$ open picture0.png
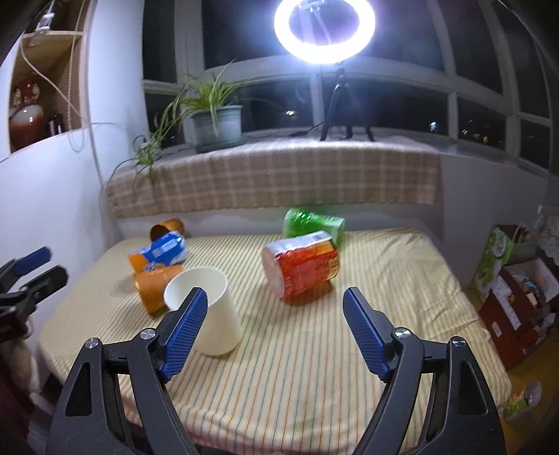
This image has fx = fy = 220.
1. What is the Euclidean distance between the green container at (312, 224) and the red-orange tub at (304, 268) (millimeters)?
~140 millimeters
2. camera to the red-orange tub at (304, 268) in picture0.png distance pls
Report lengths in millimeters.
~278 millimeters
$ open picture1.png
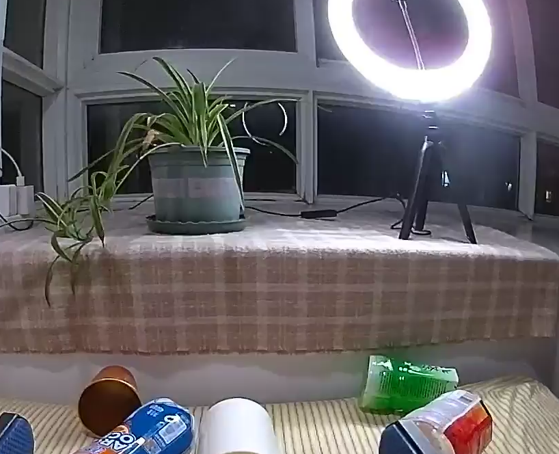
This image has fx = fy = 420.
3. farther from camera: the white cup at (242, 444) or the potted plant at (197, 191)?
the potted plant
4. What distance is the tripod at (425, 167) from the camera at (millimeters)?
~585 millimeters
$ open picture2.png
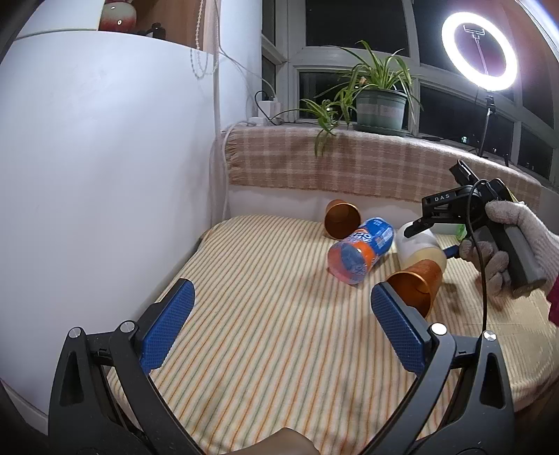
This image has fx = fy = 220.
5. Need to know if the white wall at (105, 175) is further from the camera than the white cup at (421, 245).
no
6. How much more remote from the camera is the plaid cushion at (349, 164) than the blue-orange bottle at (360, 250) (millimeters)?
~153 millimeters
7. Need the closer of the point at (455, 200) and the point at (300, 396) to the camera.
the point at (300, 396)
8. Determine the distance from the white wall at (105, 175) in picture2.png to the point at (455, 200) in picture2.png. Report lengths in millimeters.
~436 millimeters
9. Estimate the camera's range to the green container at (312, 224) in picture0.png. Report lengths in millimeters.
~400 millimeters
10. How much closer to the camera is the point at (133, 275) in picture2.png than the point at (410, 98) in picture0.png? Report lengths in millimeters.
594 millimeters
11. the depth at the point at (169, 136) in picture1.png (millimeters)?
~531 millimeters
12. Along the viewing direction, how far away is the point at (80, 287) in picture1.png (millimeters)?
~436 millimeters
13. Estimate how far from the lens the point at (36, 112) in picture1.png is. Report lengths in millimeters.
~995 millimeters
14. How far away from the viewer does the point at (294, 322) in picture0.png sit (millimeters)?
~270 millimeters
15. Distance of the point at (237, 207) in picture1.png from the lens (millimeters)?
~594 millimeters
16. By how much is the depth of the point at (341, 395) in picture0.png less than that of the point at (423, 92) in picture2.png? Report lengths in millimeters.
638 millimeters
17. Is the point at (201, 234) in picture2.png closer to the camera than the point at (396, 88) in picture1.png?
yes
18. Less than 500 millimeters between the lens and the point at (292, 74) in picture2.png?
no
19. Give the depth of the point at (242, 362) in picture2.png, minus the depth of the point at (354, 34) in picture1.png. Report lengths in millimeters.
-400 millimeters
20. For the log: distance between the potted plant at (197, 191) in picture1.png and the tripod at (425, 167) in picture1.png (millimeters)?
~324 millimeters
